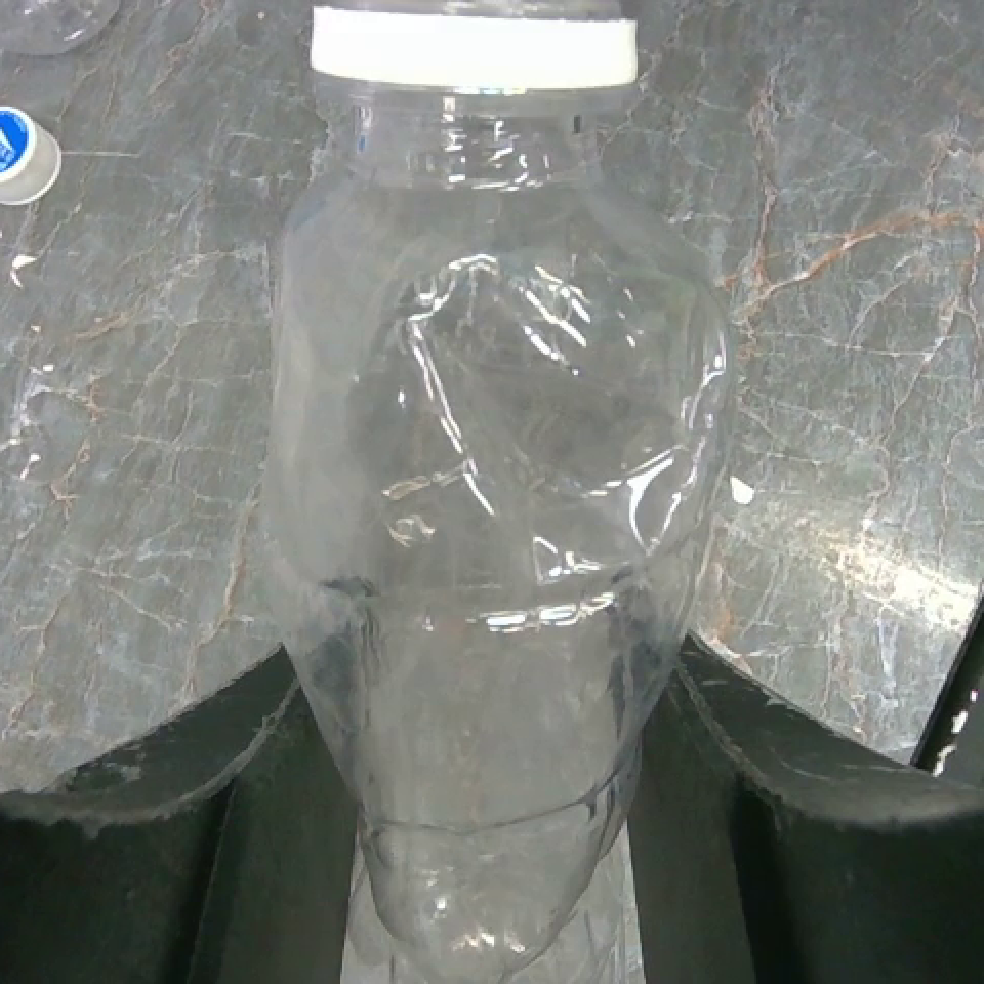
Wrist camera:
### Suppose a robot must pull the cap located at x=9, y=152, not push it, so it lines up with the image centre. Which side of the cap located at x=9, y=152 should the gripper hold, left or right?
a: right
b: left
a

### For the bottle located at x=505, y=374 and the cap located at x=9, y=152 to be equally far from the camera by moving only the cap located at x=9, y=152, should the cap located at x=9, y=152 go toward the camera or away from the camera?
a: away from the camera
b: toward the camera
b

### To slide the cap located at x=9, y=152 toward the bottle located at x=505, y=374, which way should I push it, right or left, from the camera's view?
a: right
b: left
a

